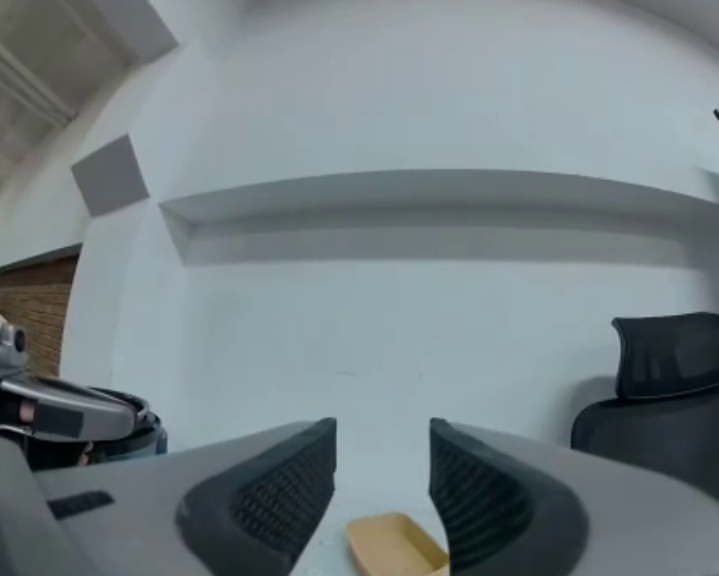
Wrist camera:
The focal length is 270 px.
Let me know the depth of the point at (452, 437). (Unit: m) roughly 0.088 m
Let me know the depth of the point at (300, 81). (Unit: m) roughly 0.670 m
Let me know the depth of the point at (577, 398). (Unit: m) roughly 0.480 m
Let me know the depth of the point at (277, 372). (Unit: m) roughly 0.647 m
Let me know the depth of the point at (409, 97). (Unit: m) roughly 0.575 m
Let me know the depth of the point at (392, 71). (Unit: m) roughly 0.613 m
What is the Euclidean distance between the point at (577, 398) and the point at (452, 437) (m)? roughly 0.647 m
Need depth of the point at (554, 358) from the camera. (Unit: m) roughly 0.517 m
